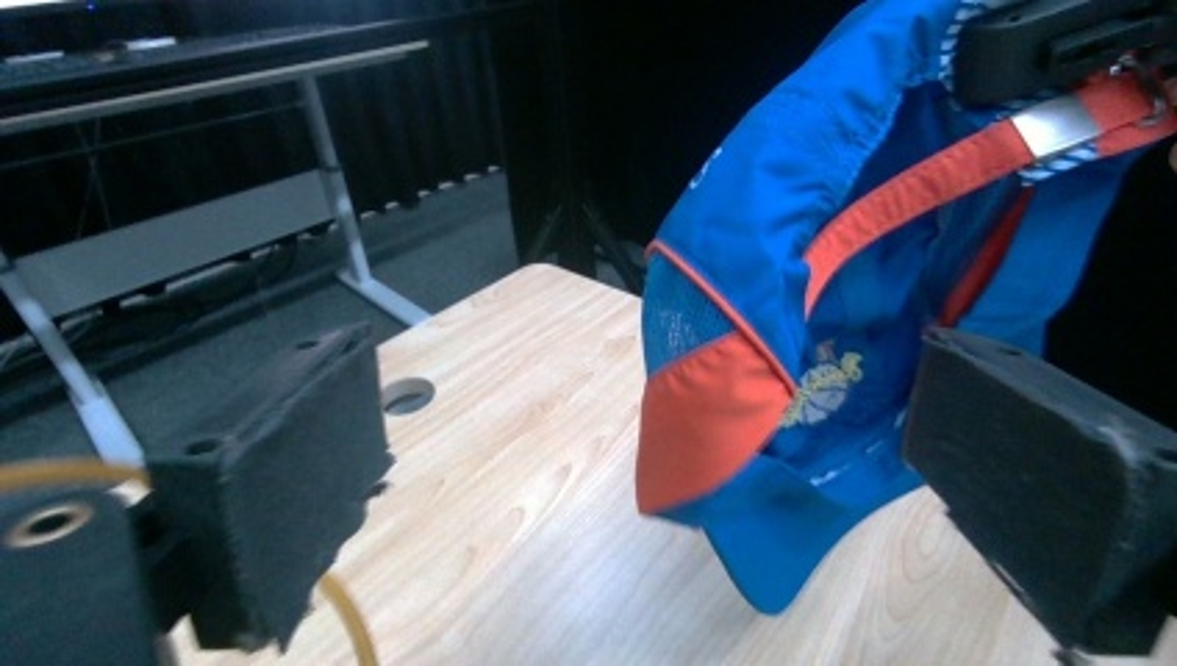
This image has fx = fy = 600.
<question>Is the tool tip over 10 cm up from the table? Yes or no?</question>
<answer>yes</answer>
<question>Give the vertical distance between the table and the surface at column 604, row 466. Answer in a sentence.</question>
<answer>Relative to the table, the height of the surface at column 604, row 466 is 0.0 cm.</answer>
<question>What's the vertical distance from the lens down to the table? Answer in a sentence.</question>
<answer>The lens's height over the table is 32.4 cm.</answer>
